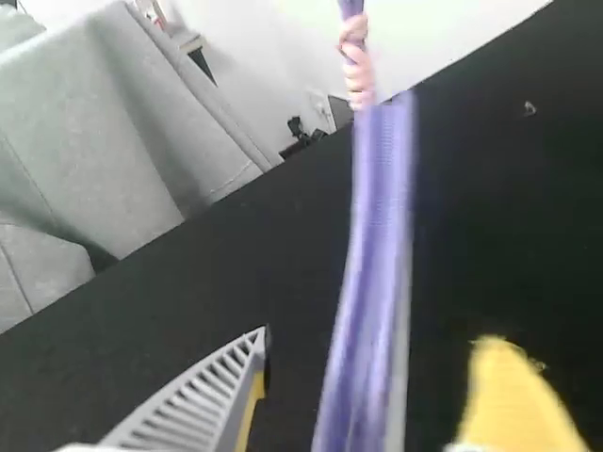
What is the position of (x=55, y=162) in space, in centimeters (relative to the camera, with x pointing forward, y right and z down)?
(57.0, -31.3, -7.8)

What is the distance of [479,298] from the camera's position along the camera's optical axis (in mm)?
308

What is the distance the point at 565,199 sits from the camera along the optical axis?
342 mm

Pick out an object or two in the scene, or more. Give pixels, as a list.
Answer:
- pouch [373,282]

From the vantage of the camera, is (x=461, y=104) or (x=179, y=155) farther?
(x=179, y=155)

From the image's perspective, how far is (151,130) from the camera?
628 millimetres

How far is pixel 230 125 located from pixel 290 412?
529 millimetres

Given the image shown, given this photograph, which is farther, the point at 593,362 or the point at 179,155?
the point at 179,155

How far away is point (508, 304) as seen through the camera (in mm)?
297

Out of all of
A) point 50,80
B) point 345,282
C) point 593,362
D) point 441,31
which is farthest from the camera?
point 441,31

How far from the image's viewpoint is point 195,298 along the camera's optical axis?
41.9 cm

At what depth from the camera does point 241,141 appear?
74.4cm

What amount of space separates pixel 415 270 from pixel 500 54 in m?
0.342

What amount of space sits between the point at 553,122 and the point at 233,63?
1.657 m

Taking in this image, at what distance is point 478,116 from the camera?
17.94 inches

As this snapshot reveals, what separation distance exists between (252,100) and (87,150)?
1.460 metres

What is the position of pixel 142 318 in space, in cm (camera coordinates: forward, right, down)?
(42.6, -14.8, 9.6)

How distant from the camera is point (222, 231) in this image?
48.3 centimetres
